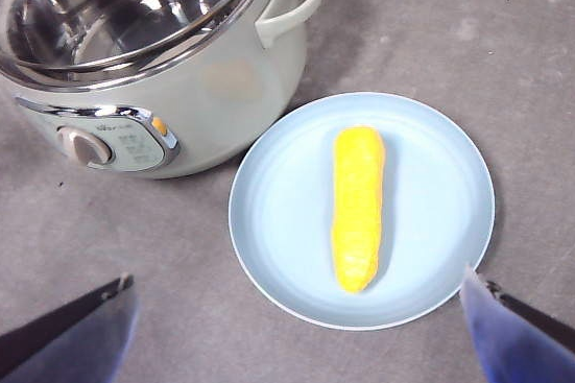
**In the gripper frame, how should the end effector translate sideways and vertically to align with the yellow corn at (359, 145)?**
4.3 centimetres right, 2.1 centimetres down

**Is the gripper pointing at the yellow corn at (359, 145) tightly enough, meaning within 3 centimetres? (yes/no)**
No

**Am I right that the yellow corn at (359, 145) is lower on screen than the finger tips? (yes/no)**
No

